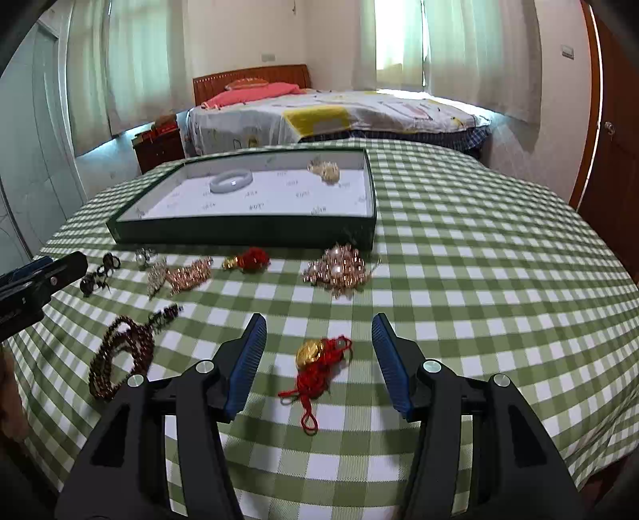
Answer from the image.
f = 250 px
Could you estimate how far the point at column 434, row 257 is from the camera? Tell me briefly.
Maybe 8.0 inches.
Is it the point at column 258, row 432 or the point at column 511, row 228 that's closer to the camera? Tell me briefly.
That would be the point at column 258, row 432.
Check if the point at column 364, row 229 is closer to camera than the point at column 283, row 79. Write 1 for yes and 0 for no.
1
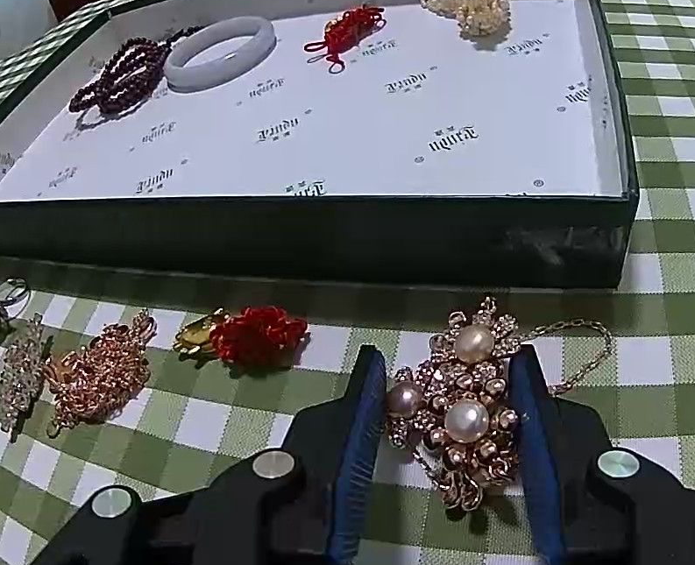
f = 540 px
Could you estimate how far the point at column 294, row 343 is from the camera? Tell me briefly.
Maybe 5.9 inches.
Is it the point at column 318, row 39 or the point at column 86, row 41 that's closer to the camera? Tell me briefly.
That would be the point at column 318, row 39.
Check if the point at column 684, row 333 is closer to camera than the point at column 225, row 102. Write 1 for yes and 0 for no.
1
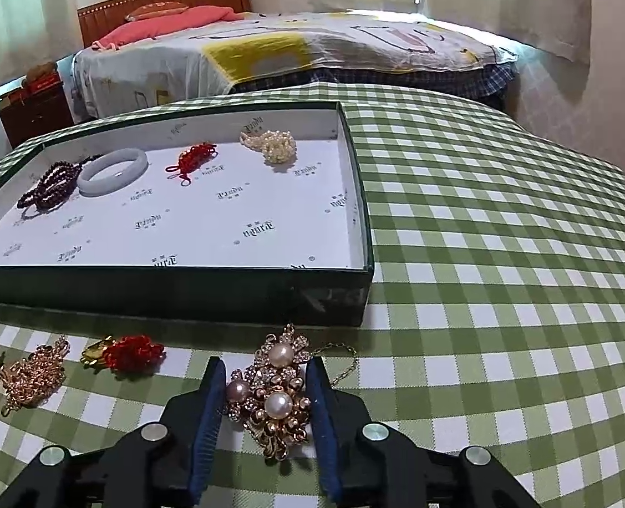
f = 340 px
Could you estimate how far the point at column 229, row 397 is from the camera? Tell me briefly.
Maybe 4.5 inches.
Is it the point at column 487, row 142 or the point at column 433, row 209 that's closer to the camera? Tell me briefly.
That would be the point at column 433, row 209.
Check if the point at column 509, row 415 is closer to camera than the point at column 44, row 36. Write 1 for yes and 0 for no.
1
